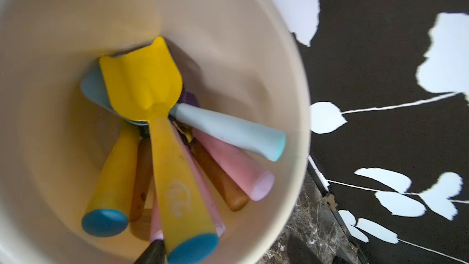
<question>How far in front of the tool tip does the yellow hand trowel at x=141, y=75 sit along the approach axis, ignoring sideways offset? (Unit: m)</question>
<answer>Looks like 0.134 m.</answer>
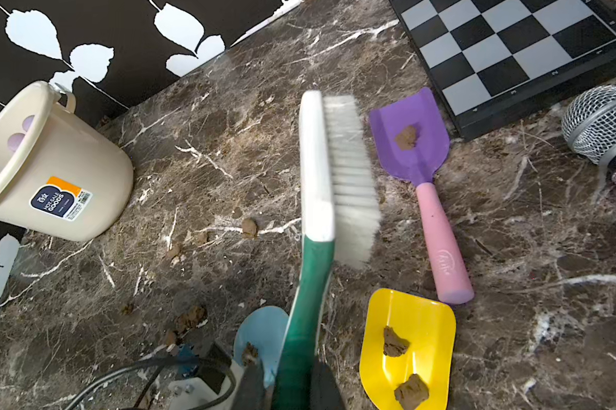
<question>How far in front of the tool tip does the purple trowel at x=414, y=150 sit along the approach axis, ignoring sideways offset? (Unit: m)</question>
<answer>Looks like 0.261 m.</answer>
